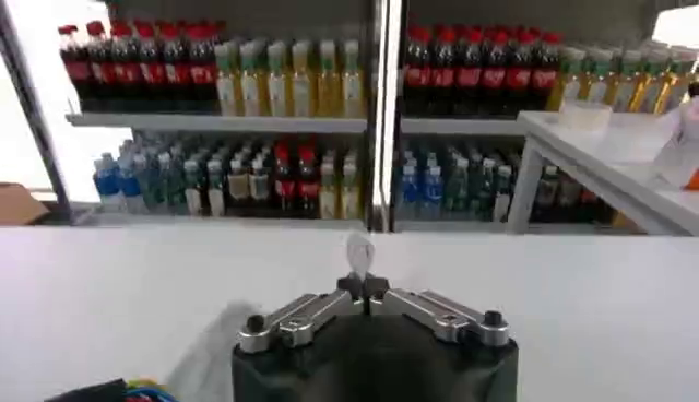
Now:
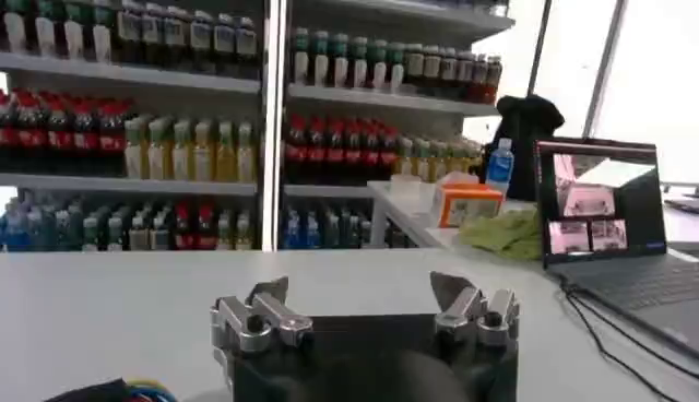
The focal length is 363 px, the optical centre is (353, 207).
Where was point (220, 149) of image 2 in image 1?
[321, 75]
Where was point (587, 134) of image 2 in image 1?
out of view
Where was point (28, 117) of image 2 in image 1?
[121, 49]
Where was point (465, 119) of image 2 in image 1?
[660, 15]
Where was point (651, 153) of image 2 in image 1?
out of view
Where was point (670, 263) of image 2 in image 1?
out of view
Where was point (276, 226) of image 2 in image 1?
[389, 172]
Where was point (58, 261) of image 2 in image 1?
[90, 248]
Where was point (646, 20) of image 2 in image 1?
out of view
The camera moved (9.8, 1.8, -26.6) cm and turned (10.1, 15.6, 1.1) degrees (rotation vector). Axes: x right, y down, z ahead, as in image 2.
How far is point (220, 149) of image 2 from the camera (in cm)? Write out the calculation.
In image 1: (321, 75)
Lens distortion: small
Corrected for the turn = (321, 75) rotated by (-10.1, -15.6, -1.1) degrees = (218, 140)
Disparity in y = 140 - 149 = -9 px, too small to triangulate
Estimated depth ≈ 127.5 cm
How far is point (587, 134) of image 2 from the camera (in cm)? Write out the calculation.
In image 1: out of view, so can't triangulate
Estimated depth ≈ 232.1 cm
